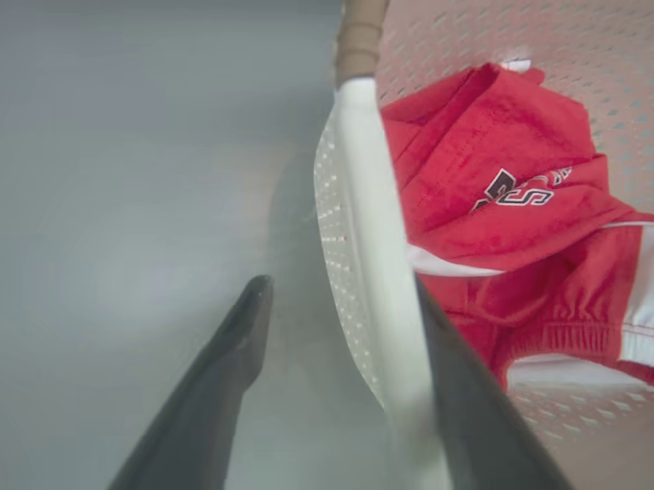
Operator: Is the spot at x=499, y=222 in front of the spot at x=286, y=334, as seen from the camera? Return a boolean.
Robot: true
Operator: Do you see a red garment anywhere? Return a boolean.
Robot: true
